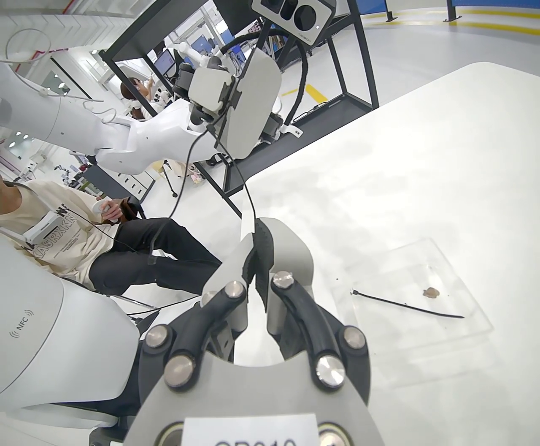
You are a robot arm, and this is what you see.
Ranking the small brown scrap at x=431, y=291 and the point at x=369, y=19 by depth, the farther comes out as the point at x=369, y=19.
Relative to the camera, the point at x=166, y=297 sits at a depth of 110.2 cm.
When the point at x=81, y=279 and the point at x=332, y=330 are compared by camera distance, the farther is the point at x=81, y=279.
